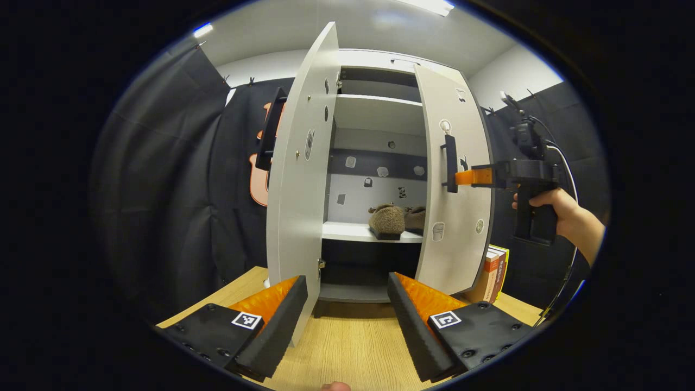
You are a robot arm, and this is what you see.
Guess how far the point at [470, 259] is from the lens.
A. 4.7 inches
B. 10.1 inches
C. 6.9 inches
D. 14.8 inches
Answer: D
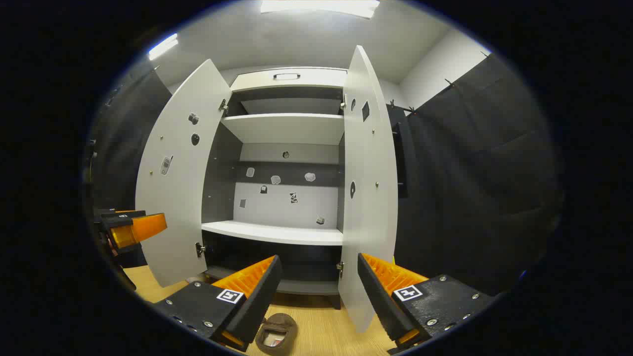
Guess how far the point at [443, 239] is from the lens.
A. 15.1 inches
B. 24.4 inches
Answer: B
